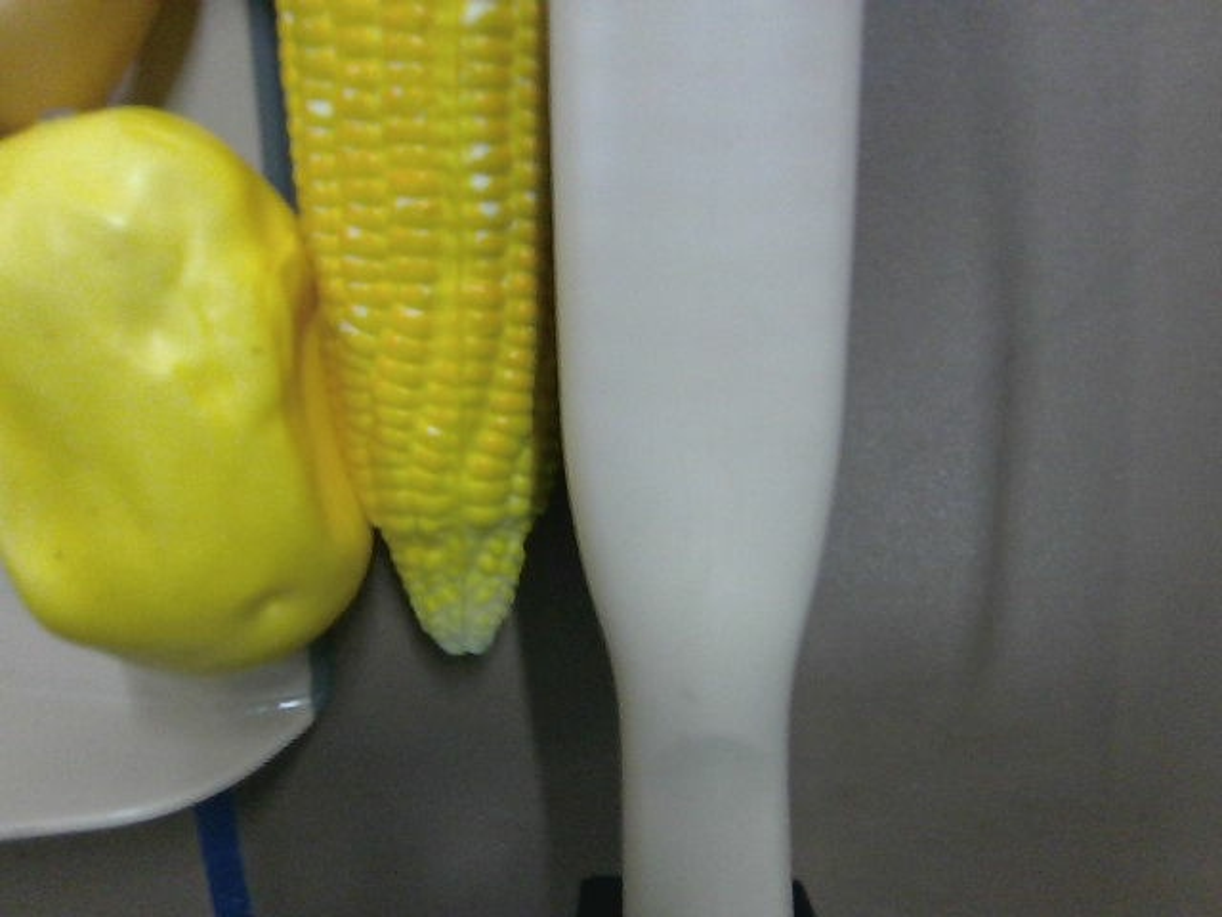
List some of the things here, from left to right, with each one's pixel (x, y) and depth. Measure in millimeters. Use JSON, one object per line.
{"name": "yellow fruit", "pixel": [54, 54], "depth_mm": 151}
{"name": "white plate", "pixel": [88, 738], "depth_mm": 202}
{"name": "yellow bell pepper", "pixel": [176, 491], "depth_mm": 133}
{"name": "yellow corn cob", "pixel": [417, 127], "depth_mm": 129}

